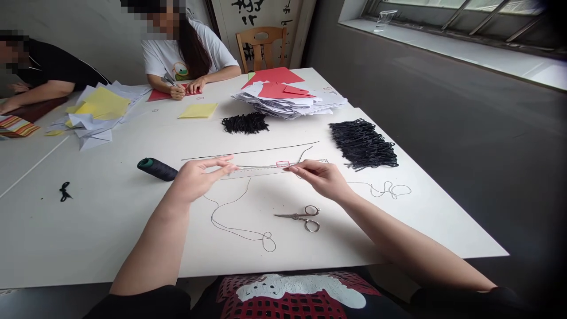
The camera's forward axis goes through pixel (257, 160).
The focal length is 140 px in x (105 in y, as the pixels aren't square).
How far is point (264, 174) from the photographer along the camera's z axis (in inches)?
15.67

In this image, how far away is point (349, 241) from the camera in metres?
0.283

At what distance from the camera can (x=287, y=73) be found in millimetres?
862

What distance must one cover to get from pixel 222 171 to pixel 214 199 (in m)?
0.174

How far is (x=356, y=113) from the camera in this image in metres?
0.543

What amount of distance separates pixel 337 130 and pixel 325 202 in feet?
1.069

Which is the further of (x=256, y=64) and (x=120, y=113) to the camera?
(x=256, y=64)

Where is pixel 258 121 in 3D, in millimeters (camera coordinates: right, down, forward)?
(4, -188, 514)

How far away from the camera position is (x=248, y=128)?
51.3 cm

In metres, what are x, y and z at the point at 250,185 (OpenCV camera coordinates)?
(-0.019, 0.091, 0.386)

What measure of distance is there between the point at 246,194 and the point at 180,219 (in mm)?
184

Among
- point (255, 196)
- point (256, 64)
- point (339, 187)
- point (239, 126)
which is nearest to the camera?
point (339, 187)

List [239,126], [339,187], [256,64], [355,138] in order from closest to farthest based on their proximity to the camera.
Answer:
[339,187]
[355,138]
[239,126]
[256,64]

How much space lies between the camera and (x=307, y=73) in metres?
0.838

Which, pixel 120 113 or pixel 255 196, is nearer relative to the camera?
pixel 255 196

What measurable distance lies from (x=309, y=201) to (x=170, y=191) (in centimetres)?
29.7

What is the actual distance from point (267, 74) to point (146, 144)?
0.847m

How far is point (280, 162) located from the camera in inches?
16.70

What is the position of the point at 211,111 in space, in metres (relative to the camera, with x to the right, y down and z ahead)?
(-0.215, -0.302, 0.657)

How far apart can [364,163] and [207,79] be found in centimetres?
98.9

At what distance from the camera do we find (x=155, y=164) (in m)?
0.347

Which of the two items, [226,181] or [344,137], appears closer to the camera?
[226,181]

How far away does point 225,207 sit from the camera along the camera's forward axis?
0.354 m
